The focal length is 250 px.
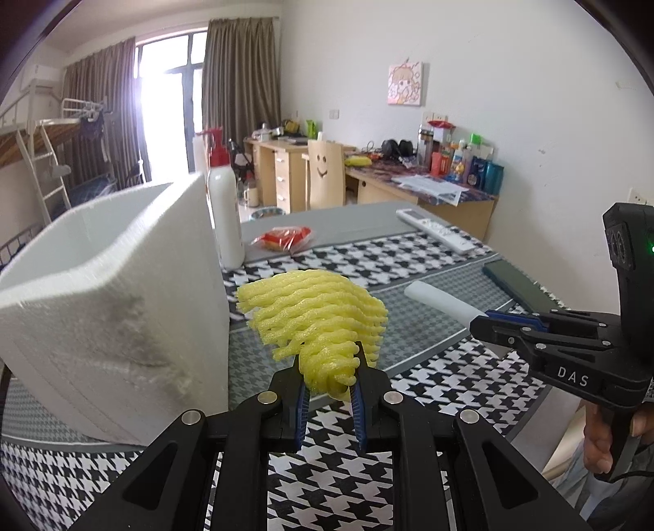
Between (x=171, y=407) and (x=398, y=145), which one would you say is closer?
(x=171, y=407)

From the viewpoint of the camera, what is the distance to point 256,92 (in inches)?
106.73

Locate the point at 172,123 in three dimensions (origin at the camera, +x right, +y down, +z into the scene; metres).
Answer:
(-2.245, -2.303, 2.525)

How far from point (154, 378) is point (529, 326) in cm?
22.6

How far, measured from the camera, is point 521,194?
819mm

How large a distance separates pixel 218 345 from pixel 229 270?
0.178 meters

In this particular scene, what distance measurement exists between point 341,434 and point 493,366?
7.06 inches

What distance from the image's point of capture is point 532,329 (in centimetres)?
12.2

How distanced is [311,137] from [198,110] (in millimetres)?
1959

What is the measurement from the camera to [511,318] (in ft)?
0.519

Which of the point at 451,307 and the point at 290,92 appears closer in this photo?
the point at 451,307

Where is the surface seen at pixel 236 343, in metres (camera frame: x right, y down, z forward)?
(-0.096, 0.061, 0.244)

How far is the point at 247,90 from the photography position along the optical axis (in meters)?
2.634

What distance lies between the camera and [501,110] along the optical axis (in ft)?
2.391

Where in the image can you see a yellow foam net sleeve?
(315, 315)

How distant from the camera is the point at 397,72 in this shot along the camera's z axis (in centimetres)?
112.9

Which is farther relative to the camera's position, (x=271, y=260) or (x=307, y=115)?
(x=307, y=115)

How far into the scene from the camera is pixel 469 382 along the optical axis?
210mm

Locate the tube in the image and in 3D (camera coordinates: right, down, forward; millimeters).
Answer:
[440,300], at (93, 14, 199)

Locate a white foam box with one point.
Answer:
[110,294]
